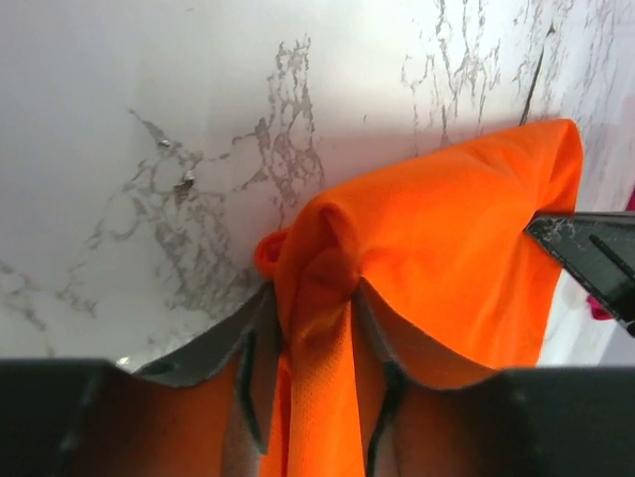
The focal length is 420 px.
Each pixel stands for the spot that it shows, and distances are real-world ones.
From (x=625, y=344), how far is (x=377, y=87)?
73.8 cm

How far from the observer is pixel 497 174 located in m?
0.196

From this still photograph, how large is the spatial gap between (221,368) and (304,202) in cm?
8.4

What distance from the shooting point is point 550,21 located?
20.7 centimetres

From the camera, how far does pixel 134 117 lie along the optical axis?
103 mm

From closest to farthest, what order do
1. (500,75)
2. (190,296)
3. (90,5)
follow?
1. (90,5)
2. (190,296)
3. (500,75)

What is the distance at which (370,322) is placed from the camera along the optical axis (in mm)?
102

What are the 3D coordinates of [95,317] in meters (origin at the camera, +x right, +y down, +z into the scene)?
(-0.061, 0.022, 0.115)

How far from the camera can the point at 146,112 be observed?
0.104 m

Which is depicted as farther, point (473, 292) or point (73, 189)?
point (473, 292)

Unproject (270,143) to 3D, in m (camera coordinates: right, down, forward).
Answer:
(-0.014, -0.029, 0.130)

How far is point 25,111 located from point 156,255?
0.155ft

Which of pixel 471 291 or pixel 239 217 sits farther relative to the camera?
pixel 471 291

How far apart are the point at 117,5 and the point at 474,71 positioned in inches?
5.76

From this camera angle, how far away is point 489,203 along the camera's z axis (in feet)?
0.652

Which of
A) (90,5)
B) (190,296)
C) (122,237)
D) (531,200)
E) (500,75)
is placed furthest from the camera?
(531,200)

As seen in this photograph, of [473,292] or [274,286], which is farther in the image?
[473,292]

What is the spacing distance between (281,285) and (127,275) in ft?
0.153

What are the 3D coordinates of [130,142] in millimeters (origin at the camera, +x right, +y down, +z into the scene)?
(-47, -24, 104)

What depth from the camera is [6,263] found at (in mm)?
97

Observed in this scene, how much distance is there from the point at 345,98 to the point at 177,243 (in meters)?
0.073

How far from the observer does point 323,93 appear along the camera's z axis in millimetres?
136

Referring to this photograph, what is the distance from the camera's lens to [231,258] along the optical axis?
136mm
